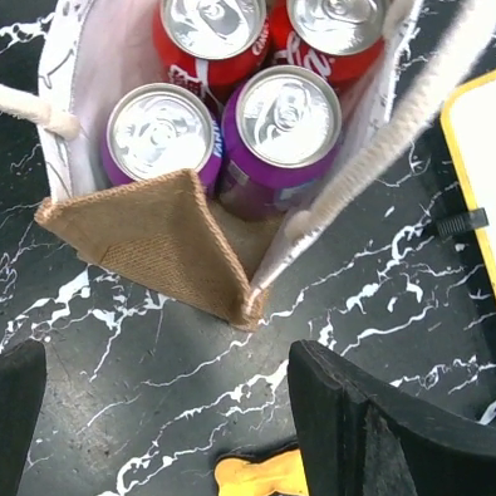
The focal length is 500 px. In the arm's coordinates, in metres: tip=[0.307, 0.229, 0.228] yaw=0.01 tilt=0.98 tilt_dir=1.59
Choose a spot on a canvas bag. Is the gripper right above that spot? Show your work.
Canvas bag: at (152, 231)
Where the gripper would land: (177, 345)
Gap right in the image: about -0.014 m
Gap up in the image: about 0.068 m
Image right, in the arm's axes = (cos(yaw), sin(yaw)) = (cos(0.01), sin(0.01)) = (1.000, 0.010)
Image up, in the arm's axes = (-sin(yaw), cos(yaw)) = (-0.010, 1.000)
Move = gap right * image right + gap up * image up = -0.014 * (1.000, 0.010) + 0.068 * (-0.010, 1.000) = (-0.015, 0.068) m
Target = tip + move = (0.307, 0.229) + (-0.015, 0.068) = (0.292, 0.297) m
Length of the move = sqrt((-0.015)^2 + 0.068^2) = 0.070 m
Lined up (within 0.02 m)? 0.070 >= 0.02, so no
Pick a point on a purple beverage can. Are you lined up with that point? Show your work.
Purple beverage can: at (281, 124)
Where the gripper would land: (177, 345)
Gap right in the image: about 0.054 m
Gap up in the image: about 0.112 m
Image right, in the arm's axes = (cos(yaw), sin(yaw)) = (cos(0.01), sin(0.01)) = (1.000, 0.010)
Image up, in the arm's axes = (-sin(yaw), cos(yaw)) = (-0.010, 1.000)
Move = gap right * image right + gap up * image up = 0.054 * (1.000, 0.010) + 0.112 * (-0.010, 1.000) = (0.053, 0.113) m
Target = tip + move = (0.307, 0.229) + (0.053, 0.113) = (0.360, 0.342) m
Length of the move = sqrt(0.053^2 + 0.113^2) = 0.125 m
Lined up (within 0.02 m)? 0.125 >= 0.02, so no
